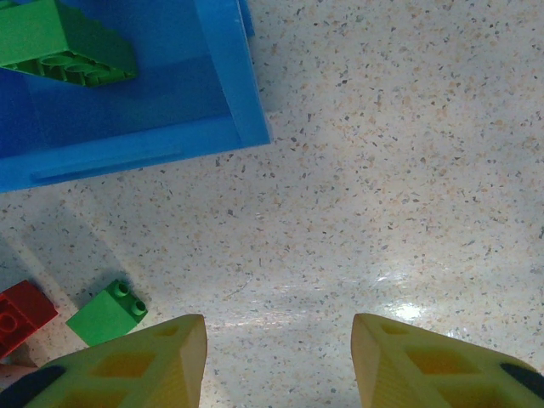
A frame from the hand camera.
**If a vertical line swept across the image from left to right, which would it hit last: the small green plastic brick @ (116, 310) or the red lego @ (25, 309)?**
the small green plastic brick

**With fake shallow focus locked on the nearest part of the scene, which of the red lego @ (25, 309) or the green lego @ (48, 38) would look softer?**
the red lego

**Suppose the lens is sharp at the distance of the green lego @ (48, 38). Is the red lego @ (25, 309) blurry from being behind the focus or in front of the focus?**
behind the focus

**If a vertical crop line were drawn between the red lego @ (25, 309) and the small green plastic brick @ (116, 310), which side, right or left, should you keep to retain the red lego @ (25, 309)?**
left

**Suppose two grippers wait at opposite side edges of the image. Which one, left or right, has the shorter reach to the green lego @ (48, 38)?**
left

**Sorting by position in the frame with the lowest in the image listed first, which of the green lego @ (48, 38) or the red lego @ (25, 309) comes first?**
the red lego

